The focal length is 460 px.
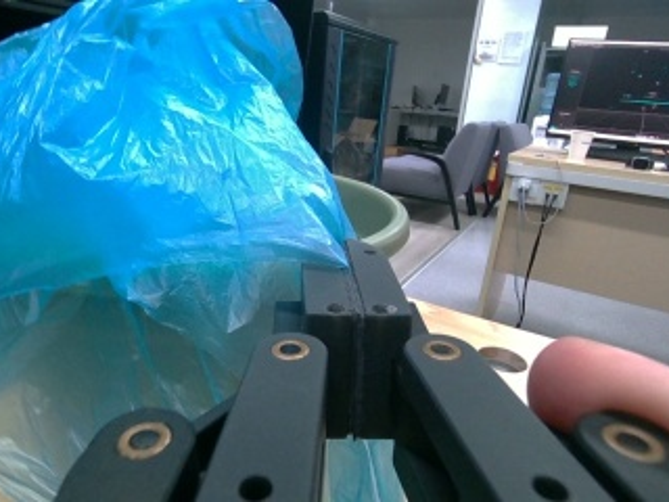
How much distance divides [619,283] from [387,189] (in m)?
2.071

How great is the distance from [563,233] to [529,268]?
0.157 metres

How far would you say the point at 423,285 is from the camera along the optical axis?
2393mm

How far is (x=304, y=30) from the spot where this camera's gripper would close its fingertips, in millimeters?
1464

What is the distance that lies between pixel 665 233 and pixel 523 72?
3.781 meters

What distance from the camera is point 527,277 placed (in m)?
1.638

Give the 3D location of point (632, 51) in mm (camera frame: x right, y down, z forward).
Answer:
(1066, -718, 1703)

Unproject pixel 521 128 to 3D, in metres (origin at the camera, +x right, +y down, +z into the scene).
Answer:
(1.566, -1.032, 3.936)

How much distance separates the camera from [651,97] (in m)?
1.723

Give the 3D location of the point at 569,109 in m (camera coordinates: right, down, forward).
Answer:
(0.903, -0.545, 1.813)

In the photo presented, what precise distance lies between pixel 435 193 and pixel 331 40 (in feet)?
6.807

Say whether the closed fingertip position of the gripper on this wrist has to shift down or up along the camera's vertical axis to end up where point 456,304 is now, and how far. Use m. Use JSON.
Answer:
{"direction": "down", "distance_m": 0.248}

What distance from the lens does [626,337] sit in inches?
81.01

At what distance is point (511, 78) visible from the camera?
4741 millimetres

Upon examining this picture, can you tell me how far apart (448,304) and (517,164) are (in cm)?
84.4

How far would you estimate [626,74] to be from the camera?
5.661 feet

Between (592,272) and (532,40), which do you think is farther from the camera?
(532,40)

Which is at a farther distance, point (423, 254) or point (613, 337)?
point (423, 254)

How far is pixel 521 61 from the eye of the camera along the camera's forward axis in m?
4.655

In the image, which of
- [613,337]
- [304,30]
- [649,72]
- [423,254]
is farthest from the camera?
[423,254]

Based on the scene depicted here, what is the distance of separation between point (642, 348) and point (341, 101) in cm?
161.8

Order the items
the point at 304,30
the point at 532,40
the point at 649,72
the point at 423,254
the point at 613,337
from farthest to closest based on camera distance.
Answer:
1. the point at 532,40
2. the point at 423,254
3. the point at 613,337
4. the point at 649,72
5. the point at 304,30

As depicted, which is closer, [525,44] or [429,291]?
[429,291]

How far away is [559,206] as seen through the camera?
1535mm

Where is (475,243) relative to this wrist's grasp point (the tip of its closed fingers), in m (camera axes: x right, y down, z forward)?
(0.952, -0.056, 3.056)

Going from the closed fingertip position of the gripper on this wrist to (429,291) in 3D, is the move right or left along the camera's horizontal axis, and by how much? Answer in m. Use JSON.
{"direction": "right", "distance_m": 0.471}

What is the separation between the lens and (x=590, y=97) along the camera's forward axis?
177.9cm
